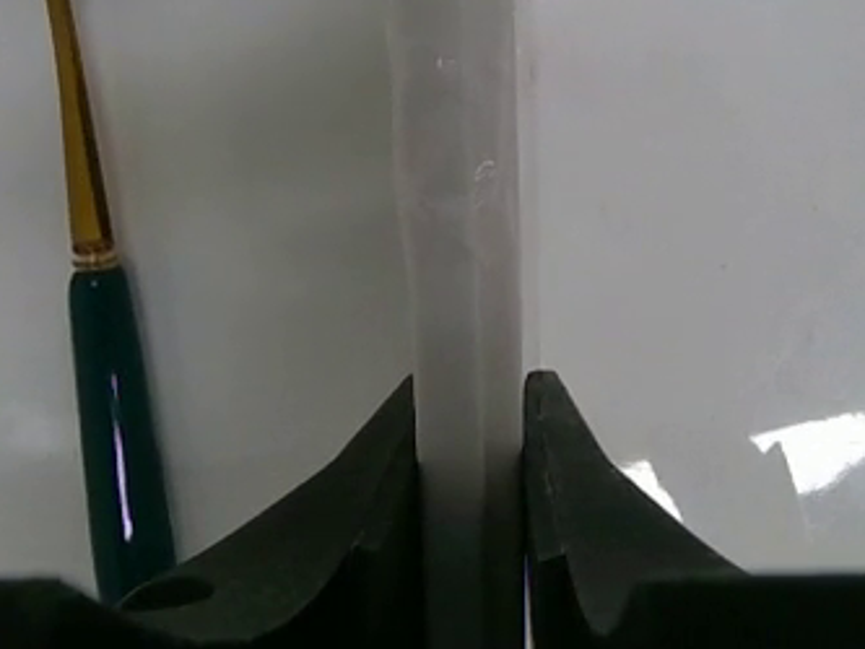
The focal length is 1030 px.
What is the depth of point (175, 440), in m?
0.204
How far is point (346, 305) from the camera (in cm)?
20.0
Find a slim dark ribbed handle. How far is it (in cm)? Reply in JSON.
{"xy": [133, 546], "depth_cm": 19.4}
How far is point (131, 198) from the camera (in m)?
0.195
